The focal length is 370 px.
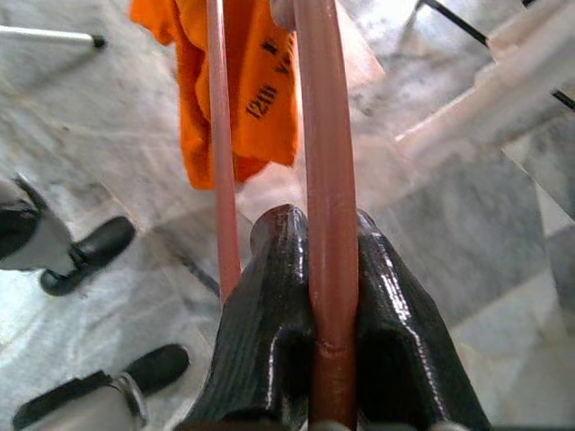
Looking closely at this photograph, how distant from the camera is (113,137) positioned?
787 mm

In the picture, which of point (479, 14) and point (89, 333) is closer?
point (89, 333)

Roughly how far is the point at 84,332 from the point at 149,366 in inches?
5.68

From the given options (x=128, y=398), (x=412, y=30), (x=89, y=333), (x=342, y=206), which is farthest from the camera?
(x=412, y=30)

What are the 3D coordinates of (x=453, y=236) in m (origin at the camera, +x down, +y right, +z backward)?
(0.059, 0.395, -0.863)

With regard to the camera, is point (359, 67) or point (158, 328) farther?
point (359, 67)

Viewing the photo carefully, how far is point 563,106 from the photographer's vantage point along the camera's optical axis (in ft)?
3.344

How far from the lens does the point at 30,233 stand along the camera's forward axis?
39.7 centimetres

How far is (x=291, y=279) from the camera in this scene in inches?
2.48

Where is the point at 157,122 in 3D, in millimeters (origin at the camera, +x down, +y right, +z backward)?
(-201, -292, -813)

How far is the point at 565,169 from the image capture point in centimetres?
96.3

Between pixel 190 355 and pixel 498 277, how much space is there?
0.718 m

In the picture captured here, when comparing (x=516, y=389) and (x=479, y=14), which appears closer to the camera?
(x=516, y=389)

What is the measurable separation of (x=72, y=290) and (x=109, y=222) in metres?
0.143

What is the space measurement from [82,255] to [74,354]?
0.180 m

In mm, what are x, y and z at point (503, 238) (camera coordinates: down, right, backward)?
(65, 529, -885)

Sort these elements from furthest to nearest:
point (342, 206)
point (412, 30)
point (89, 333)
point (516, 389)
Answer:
point (412, 30) → point (516, 389) → point (89, 333) → point (342, 206)

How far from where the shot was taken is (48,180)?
74.2cm

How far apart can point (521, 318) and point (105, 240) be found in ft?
3.063

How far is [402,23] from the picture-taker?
101.2 cm

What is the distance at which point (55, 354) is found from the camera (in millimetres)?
653

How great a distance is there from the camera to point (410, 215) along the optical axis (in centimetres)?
85.9

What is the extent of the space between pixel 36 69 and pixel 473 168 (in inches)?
41.77
